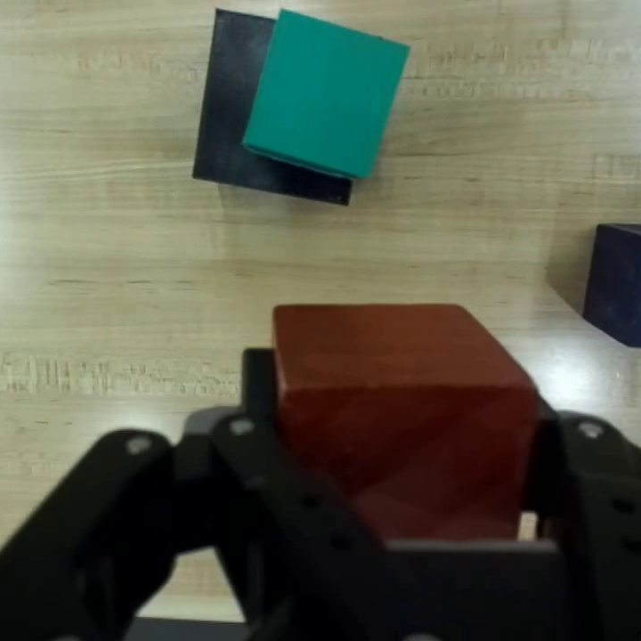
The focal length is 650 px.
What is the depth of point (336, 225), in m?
0.34
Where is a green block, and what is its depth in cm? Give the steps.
Pixel: (334, 68)
Endpoints: (261, 78), (387, 116)
Span in pixels = sqrt((387 - 261)^2 + (116 - 78)^2) = 132 px
True span ≈ 4.4 cm
Distance = focal length * true span / span in pixels = 650 * 4.4 / 132 = 21.7 cm
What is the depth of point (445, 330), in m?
0.15
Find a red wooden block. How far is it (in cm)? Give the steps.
Pixel: (409, 397)
Endpoints: (279, 422), (536, 422)
Span in pixels = 536 - 279 = 257 px
True span ≈ 5.1 cm
Distance = focal length * true span / span in pixels = 650 * 5.1 / 257 = 12.9 cm
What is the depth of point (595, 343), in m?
0.34
